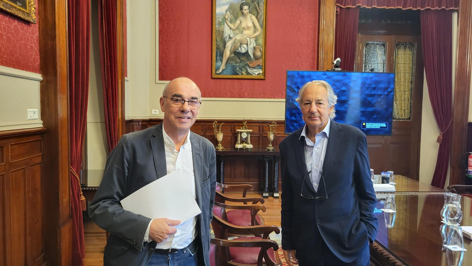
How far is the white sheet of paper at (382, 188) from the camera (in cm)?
310.4
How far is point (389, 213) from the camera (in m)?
2.393
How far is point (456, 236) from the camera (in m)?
1.708
